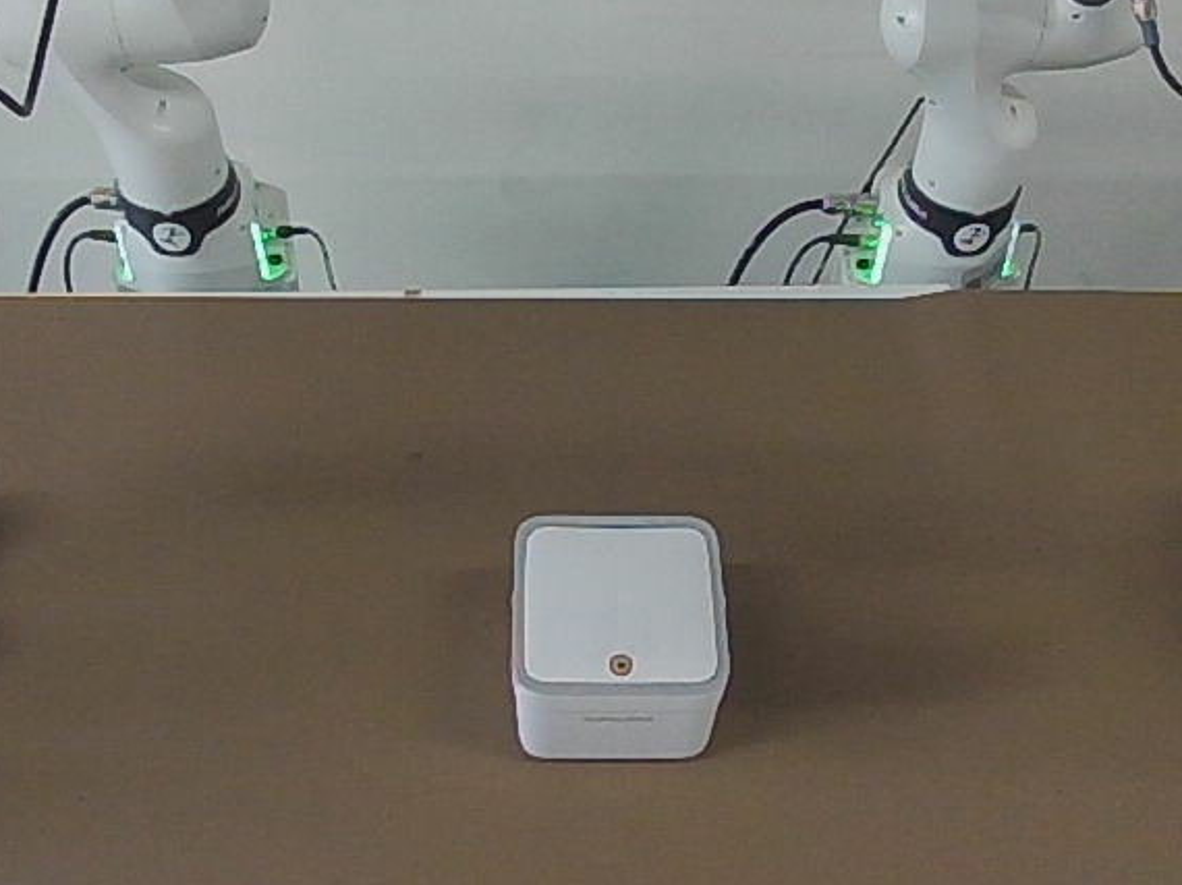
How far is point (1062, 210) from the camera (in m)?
2.012
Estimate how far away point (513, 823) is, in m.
0.921
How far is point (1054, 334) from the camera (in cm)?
121.5
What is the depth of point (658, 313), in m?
1.235
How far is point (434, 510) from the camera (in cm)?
108.8
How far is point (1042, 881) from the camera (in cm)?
90.3
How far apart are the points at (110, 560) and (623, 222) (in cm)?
117.5
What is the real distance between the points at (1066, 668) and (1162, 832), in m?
0.142
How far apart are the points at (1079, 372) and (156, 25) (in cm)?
88.5
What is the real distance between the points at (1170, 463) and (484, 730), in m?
0.654
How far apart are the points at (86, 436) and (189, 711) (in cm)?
30.9
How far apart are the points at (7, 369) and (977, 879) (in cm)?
94.2
